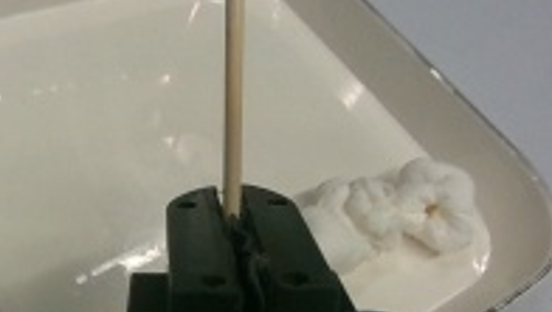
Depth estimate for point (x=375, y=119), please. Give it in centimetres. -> 20.3 cm
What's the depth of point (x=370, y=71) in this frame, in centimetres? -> 20.9 cm
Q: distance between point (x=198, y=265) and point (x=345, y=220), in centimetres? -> 7.3 cm
